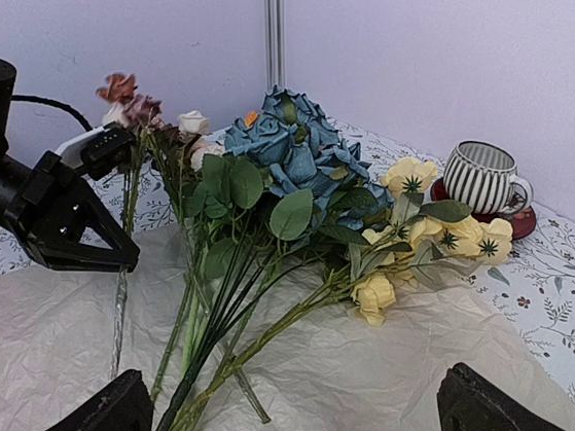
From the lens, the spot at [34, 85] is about 46.1 cm away.
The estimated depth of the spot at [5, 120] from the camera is 21.3 cm.
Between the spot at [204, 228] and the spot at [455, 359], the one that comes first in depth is the spot at [455, 359].
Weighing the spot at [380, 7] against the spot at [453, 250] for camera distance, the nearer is the spot at [453, 250].
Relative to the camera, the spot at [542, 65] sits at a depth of 37.0 cm.
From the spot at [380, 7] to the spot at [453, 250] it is 44.2 cm.
